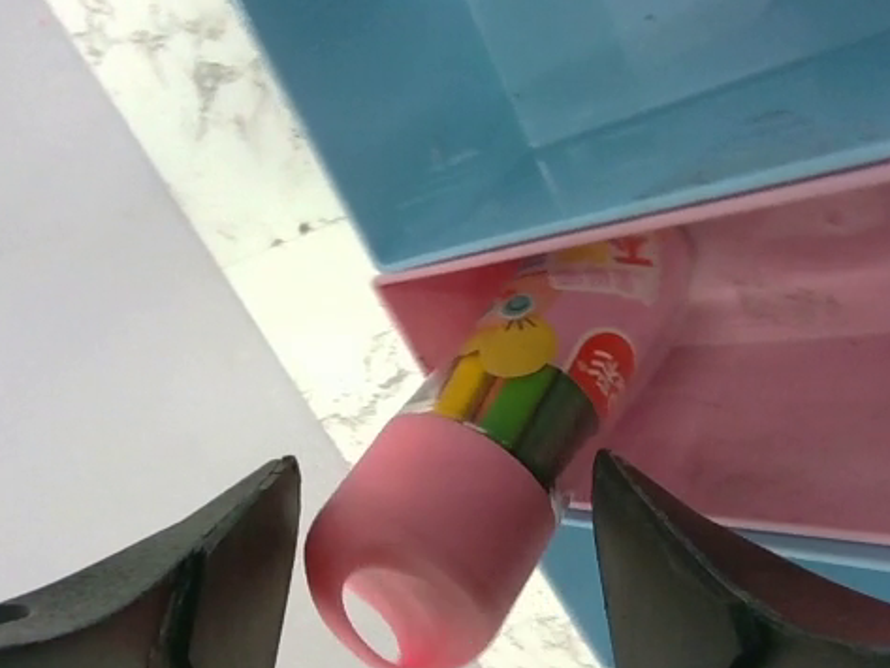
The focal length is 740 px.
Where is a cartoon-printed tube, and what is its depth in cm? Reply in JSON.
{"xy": [435, 531], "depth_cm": 12.4}
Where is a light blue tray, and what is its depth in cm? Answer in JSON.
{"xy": [507, 81], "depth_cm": 20.7}
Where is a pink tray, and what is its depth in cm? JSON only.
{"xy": [849, 386], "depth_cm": 17.5}
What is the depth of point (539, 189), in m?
0.172
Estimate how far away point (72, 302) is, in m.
0.336
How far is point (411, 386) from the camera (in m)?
0.341
